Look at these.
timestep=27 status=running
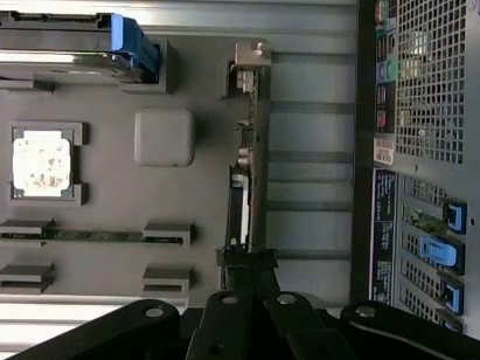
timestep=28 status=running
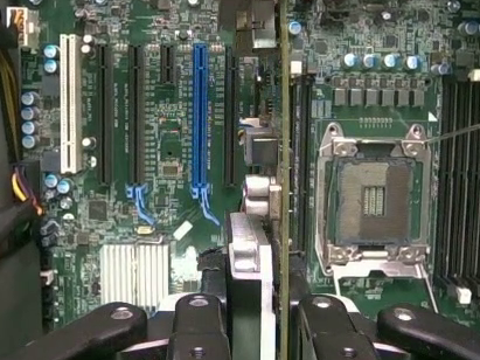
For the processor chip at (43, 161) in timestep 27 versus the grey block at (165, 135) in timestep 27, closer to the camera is the grey block.
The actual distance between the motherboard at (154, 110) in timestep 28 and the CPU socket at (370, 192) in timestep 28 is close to 0.153 meters.
